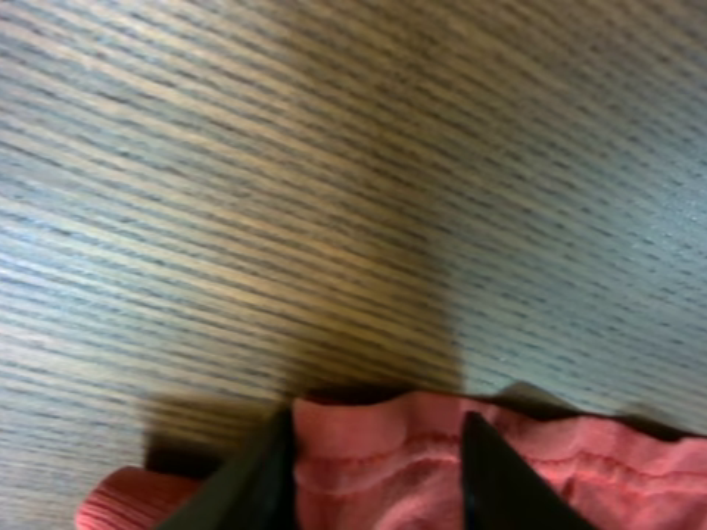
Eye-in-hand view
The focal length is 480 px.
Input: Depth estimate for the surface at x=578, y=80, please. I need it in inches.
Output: I'd estimate 2.7 in.
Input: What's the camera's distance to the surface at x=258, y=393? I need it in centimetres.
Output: 9.3 cm, roughly.
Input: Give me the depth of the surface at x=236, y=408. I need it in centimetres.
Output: It's 9.4 cm away.
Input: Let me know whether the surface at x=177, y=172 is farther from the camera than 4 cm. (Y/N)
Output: Y
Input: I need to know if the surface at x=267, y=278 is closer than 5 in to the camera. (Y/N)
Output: Y
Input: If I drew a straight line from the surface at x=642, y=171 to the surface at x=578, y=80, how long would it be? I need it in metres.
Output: Best guess: 0.020 m.
